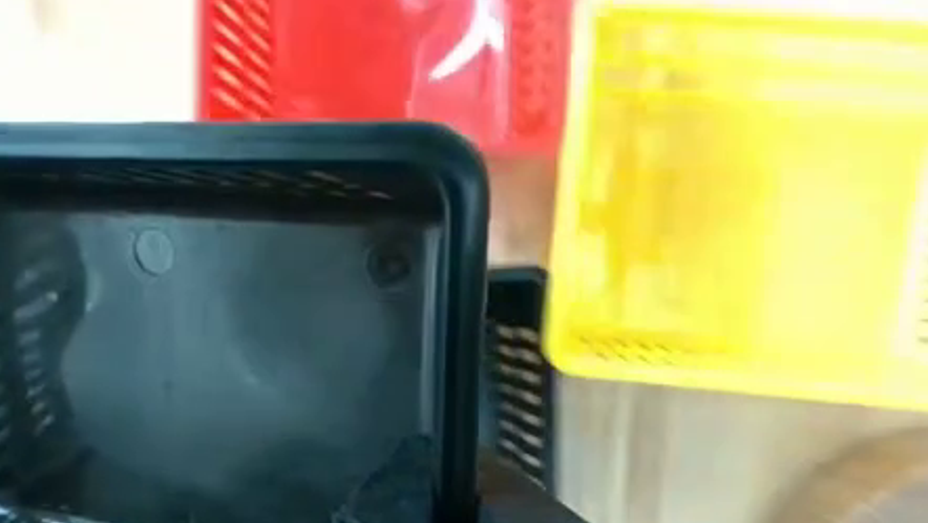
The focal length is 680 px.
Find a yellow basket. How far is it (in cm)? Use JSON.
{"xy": [800, 250], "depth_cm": 27.5}
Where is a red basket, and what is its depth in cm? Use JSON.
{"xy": [431, 43], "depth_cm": 27.0}
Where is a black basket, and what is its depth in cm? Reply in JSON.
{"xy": [91, 364], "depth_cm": 16.5}
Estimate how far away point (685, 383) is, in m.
0.226
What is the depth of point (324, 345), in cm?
14.7
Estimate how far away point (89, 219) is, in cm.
15.7
